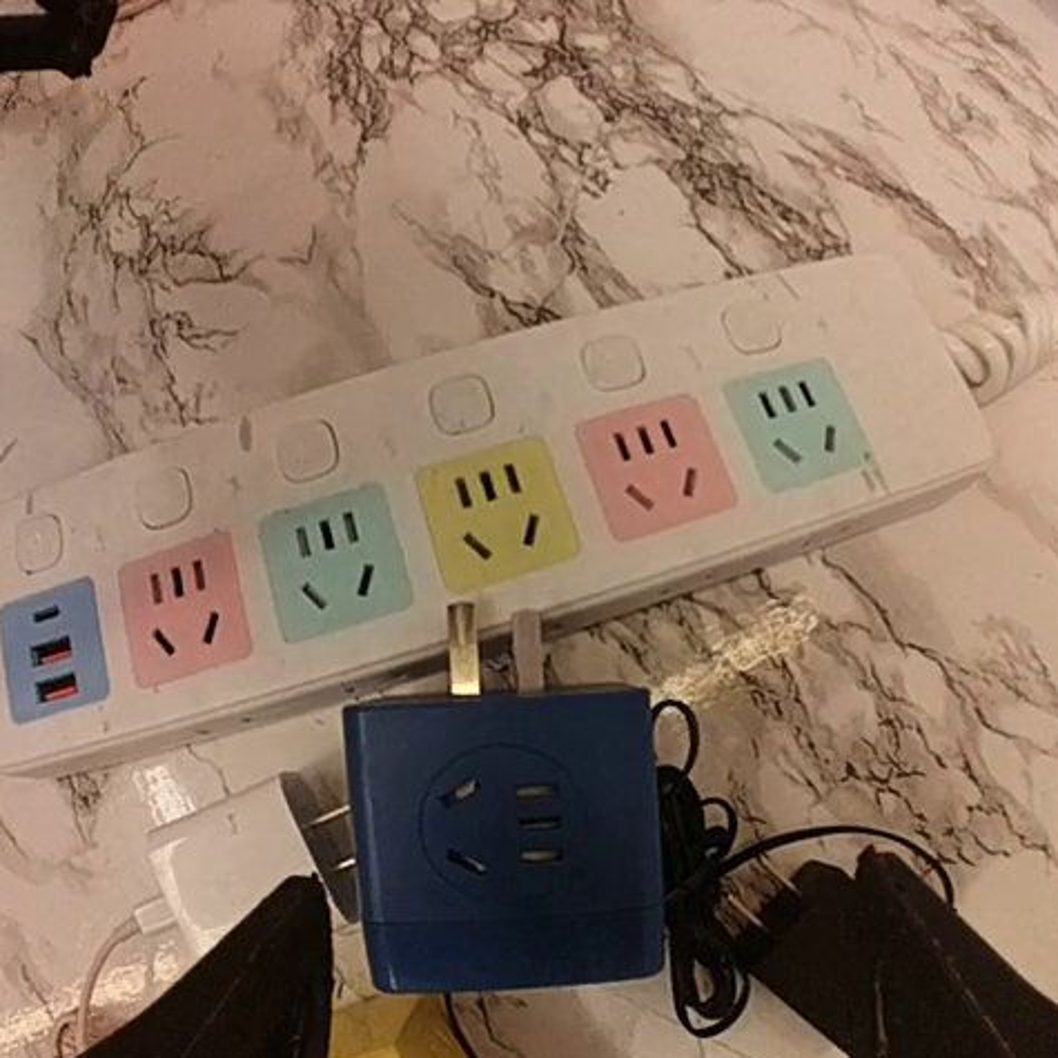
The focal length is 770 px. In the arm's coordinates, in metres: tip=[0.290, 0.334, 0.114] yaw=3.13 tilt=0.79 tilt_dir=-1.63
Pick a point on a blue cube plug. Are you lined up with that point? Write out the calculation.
Blue cube plug: pixel (506, 807)
Spot straight below the gripper: (565, 882)
Offset right in the picture ≈ -0.010 m
Offset up in the picture ≈ 0.014 m
Picture right, in the arm's axes = (cos(yaw), sin(yaw)) = (cos(3.13), sin(3.13)) = (-1.000, 0.012)
Picture up, in the arm's axes = (-sin(yaw), cos(yaw)) = (-0.012, -1.000)
Move = offset right × picture right + offset up × picture up = -0.010 × (-1.000, 0.012) + 0.014 × (-0.012, -1.000) = (0.010, -0.014) m
New position = tip + move = (0.290, 0.334) + (0.010, -0.014) = (0.300, 0.320) m
Distance to move = √(0.010² + (-0.014)²) = 0.017 m
Lined up (within 0.02 m)? 0.017 < 0.02, so yes
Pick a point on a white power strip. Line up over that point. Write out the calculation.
White power strip: pixel (255, 569)
Spot straight below the gripper: (565, 882)
Offset right in the picture ≈ -0.075 m
Offset up in the picture ≈ 0.068 m
Picture right, in the arm's axes = (cos(yaw), sin(yaw)) = (cos(3.13), sin(3.13)) = (-1.000, 0.012)
Picture up, in the arm's axes = (-sin(yaw), cos(yaw)) = (-0.012, -1.000)
Move = offset right × picture right + offset up × picture up = -0.075 × (-1.000, 0.012) + 0.068 × (-0.012, -1.000) = (0.074, -0.069) m
New position = tip + move = (0.290, 0.334) + (0.074, -0.069) = (0.364, 0.265) m
Distance to move = √(0.074² + (-0.069)²) = 0.101 m
Lined up to begin with (within 0.02 m)? 0.101 ≥ 0.02, so no
